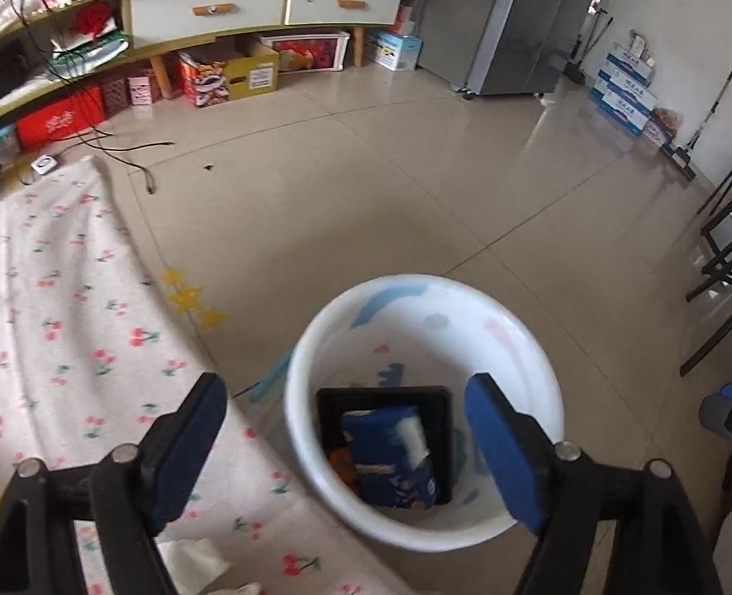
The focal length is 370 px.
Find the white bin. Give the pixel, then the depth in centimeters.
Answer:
(548, 385), 23.6 centimeters

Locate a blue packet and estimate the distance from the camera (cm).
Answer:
[392,459], 27.2 cm

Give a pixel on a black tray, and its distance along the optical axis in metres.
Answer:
(442, 415), 0.284 metres

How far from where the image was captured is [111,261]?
20.6 cm

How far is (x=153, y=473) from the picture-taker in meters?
0.060

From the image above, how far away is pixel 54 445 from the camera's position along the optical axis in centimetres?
12.9

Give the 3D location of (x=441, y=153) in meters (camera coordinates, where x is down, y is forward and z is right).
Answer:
(-0.406, 0.962, 0.218)

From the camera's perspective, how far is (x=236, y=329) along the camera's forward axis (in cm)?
53.8

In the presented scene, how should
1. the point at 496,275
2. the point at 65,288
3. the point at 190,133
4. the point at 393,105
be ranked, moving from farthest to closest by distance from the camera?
the point at 393,105, the point at 190,133, the point at 496,275, the point at 65,288

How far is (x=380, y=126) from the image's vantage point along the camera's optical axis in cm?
97.5

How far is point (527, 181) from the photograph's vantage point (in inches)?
39.22

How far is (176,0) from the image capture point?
2.010 ft

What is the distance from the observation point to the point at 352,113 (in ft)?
3.264

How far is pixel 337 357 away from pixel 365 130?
0.838 metres

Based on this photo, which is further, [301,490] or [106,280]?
[106,280]

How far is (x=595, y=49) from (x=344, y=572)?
12.024ft

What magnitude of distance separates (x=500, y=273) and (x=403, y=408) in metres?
0.540

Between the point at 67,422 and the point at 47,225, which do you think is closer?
the point at 67,422

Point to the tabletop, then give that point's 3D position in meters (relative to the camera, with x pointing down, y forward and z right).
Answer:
[34, 326], at (0.021, 0.159, -0.209)

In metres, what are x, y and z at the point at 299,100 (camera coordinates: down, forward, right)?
(-0.601, 0.983, -0.197)

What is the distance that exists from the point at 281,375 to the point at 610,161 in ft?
5.643
